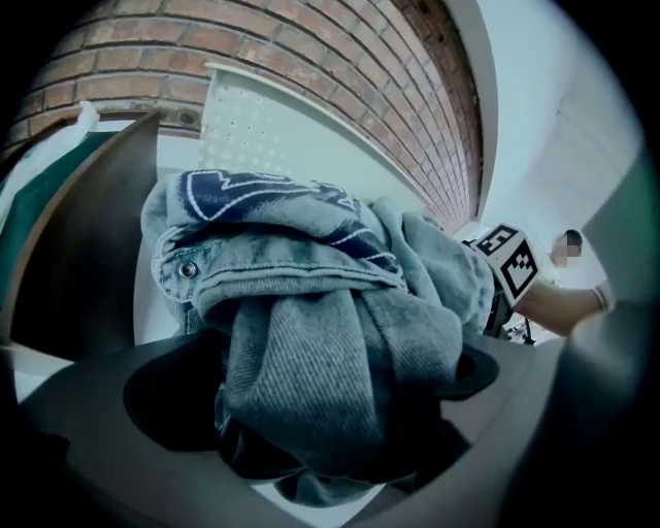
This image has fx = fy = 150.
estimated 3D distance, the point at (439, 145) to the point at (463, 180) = 24.8 inches
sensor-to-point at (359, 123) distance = 14.2 inches
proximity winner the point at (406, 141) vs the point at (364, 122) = The point at (364, 122)
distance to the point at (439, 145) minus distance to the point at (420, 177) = -6.2 inches
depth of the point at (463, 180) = 34.6 inches
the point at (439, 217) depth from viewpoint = 50.8 inches
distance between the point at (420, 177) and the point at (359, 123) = 19.9 inches
